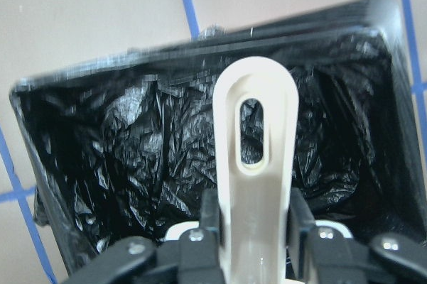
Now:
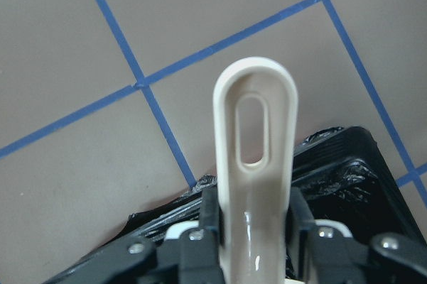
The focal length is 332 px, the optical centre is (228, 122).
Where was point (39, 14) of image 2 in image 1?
out of view
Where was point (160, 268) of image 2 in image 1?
on the gripper
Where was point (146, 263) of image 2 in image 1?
on the gripper
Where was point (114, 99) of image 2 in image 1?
out of view
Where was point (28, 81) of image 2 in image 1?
out of view
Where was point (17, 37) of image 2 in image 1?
out of view
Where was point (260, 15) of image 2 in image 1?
out of view
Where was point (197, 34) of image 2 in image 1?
out of view
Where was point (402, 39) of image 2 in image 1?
out of view
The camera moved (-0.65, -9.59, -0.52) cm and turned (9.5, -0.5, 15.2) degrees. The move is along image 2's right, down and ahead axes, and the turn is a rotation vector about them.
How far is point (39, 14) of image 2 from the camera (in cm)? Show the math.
In image 1: out of view, so can't triangulate
Estimated depth ≈ 37.3 cm
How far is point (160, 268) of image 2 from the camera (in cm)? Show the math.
In image 1: it moves with the camera, so can't triangulate
Estimated depth ≈ 10.2 cm
